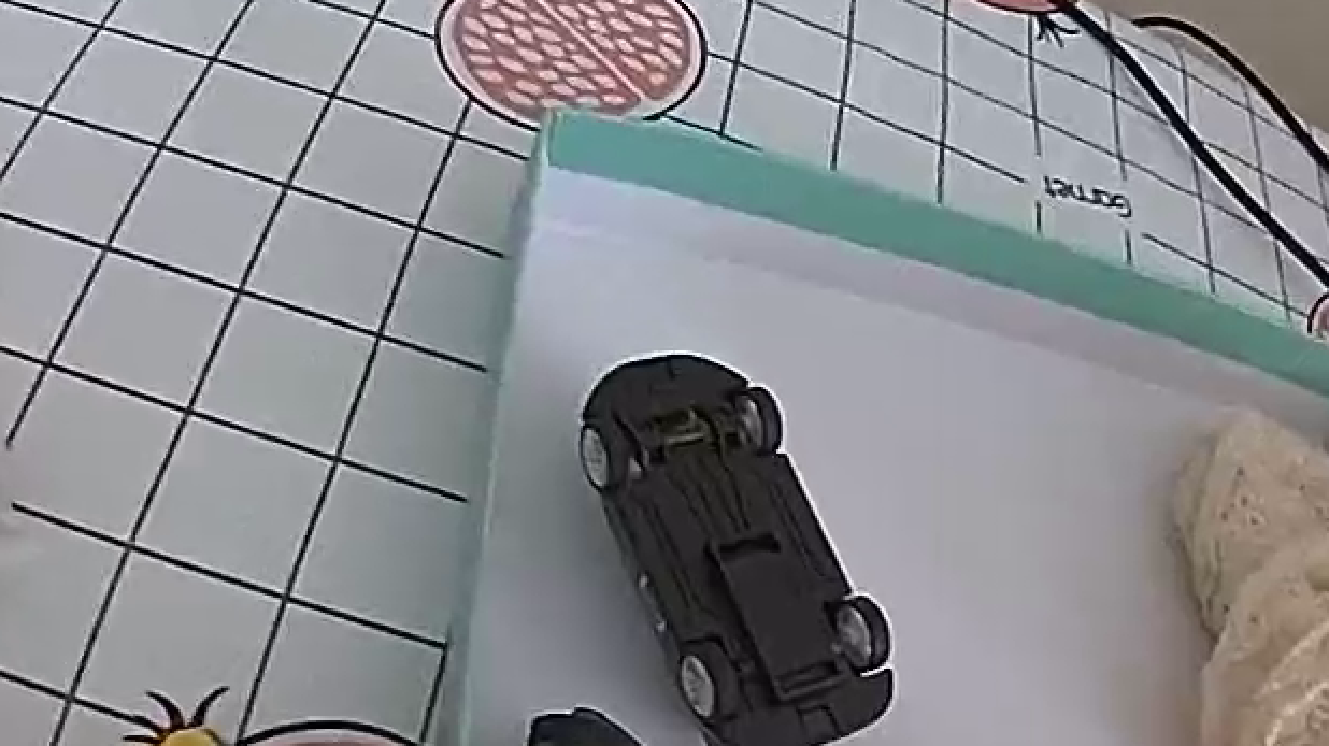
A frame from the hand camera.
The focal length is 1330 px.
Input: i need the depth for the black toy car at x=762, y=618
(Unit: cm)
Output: About 21.3 centimetres.
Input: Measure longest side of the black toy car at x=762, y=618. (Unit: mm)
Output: My estimate is 74 millimetres.
